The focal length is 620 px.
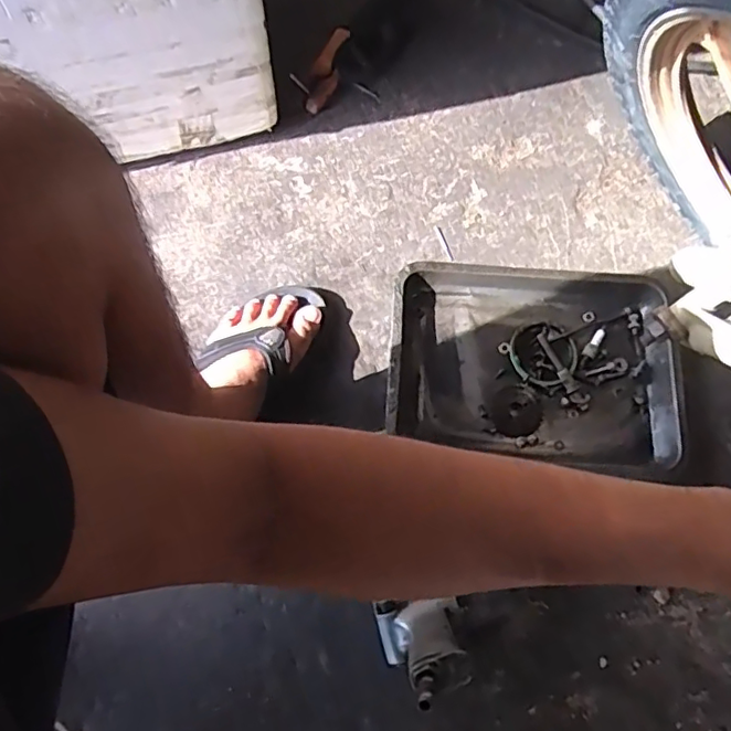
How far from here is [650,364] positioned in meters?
0.750

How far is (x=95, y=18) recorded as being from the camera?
614mm

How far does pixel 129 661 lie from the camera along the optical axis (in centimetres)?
65.8

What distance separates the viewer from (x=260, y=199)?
0.827 m

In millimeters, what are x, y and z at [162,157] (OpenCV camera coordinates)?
(-273, -280, 835)

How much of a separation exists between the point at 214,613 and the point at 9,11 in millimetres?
638

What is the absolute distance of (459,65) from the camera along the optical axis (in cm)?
89.6

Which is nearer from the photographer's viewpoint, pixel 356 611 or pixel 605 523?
pixel 605 523

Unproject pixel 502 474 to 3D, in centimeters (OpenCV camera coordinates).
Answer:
(7.3, 5.8, 32.8)

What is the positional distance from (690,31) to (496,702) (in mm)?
662

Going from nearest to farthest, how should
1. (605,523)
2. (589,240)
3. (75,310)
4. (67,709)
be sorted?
1. (75,310)
2. (605,523)
3. (67,709)
4. (589,240)

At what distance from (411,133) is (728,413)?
54.4 cm

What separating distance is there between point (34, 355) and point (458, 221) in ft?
2.184

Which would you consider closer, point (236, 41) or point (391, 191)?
point (236, 41)

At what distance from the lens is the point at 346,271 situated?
799 millimetres

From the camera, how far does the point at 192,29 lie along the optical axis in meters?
0.658

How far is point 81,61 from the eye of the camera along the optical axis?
657 millimetres

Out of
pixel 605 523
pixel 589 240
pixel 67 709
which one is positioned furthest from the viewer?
pixel 589 240

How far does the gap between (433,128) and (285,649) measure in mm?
689

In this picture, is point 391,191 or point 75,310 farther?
point 391,191

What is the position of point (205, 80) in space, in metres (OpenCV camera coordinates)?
(-0.187, -0.334, 0.726)

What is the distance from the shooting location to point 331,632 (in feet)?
2.209

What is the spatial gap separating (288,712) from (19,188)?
61.2 cm
